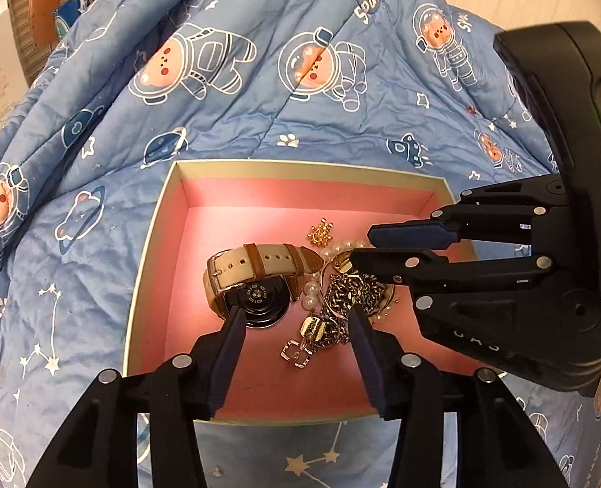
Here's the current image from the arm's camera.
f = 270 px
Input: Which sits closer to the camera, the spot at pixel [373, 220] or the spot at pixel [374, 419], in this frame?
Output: spot at pixel [374, 419]
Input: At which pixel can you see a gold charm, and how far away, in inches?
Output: [321, 232], 7.5 inches
